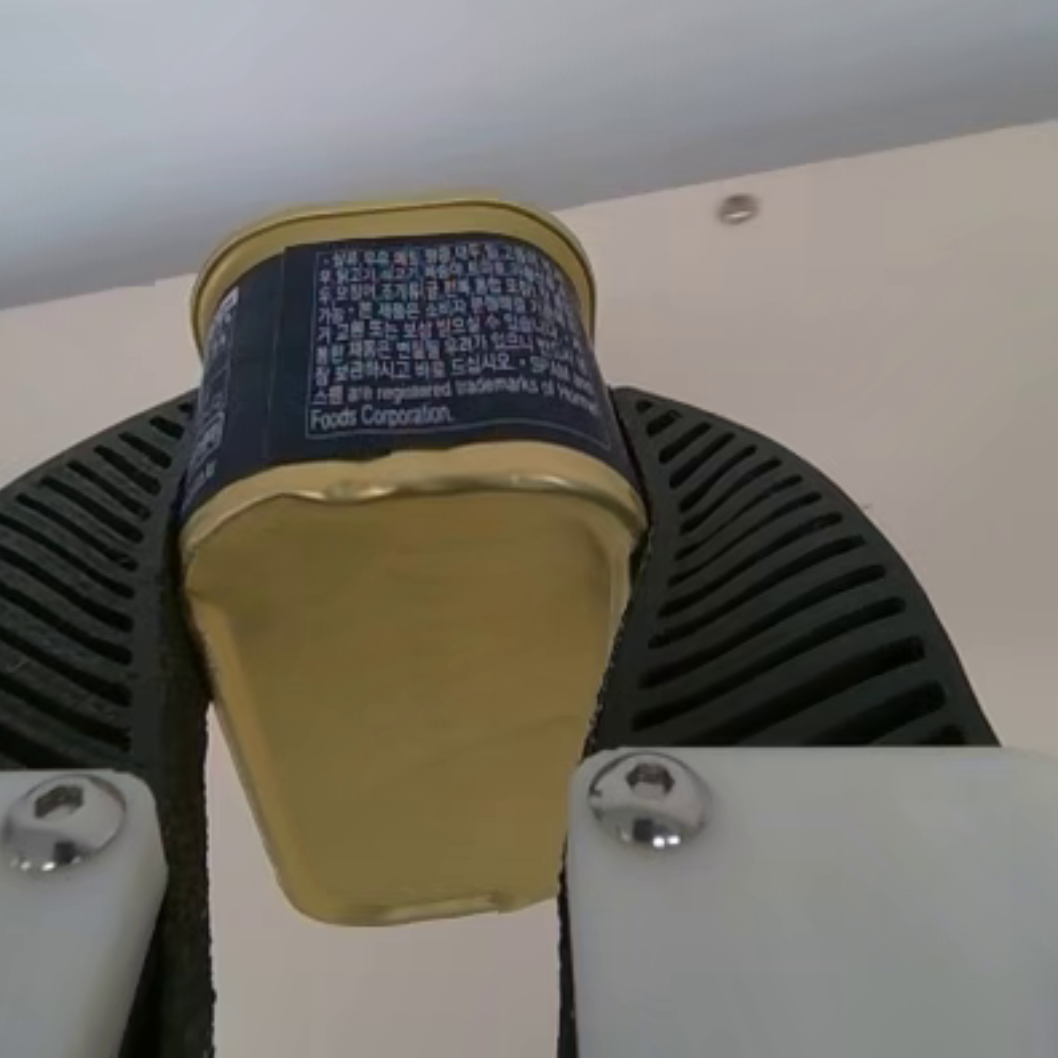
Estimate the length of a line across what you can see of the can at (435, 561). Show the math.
Actual span ~ 4.1 cm
Opposite edges: (184, 579), (638, 548)
Apparent span = sqrt((638 - 184)**2 + (579 - 548)**2) = 455 px
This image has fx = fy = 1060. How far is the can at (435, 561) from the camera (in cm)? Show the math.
Distance from the camera = focal length * actual span / apparent span = 1060 * 4.1 / 455 = 9.6 cm
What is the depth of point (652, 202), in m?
0.419
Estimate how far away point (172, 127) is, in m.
0.508
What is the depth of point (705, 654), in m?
0.082
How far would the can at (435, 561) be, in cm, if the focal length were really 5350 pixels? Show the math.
Distance from the camera = focal length * actual span / apparent span = 5350 * 4.1 / 455 = 48.2 cm
